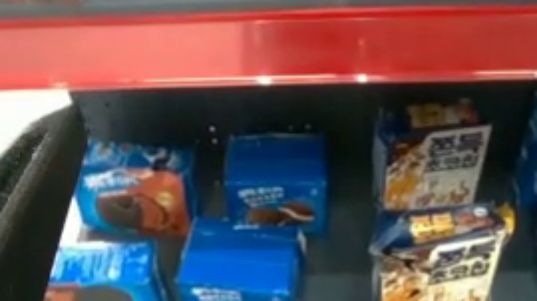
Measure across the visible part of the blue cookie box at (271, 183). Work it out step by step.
Real span ≈ 10.1 cm
Endpoints: (225, 183), (325, 183)
Span in the image = 325 - 225 = 100 px
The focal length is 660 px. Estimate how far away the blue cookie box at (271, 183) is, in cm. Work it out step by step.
Depth = focal length × real span / span in the image = 660 × 10.1 / 100 = 66.7 cm
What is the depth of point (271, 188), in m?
0.67
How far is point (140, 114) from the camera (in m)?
0.75
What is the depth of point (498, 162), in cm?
77.4
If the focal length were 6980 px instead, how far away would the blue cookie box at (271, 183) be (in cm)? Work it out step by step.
Depth = focal length × real span / span in the image = 6980 × 10.1 / 100 = 705.0 cm
